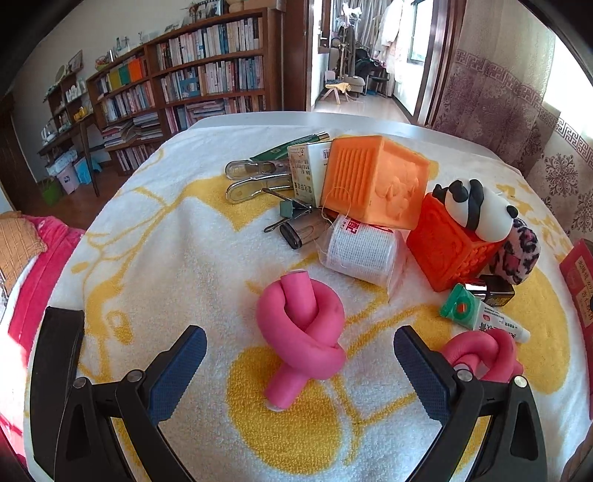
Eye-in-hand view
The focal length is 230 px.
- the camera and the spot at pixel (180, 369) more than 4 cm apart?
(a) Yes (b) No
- a
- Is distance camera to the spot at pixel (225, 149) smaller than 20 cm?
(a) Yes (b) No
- b
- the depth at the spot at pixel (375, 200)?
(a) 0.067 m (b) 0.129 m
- b
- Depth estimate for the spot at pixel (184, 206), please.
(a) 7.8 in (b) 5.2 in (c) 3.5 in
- a
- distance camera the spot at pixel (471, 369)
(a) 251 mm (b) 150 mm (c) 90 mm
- c
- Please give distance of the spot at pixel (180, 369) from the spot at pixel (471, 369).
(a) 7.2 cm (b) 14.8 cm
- b
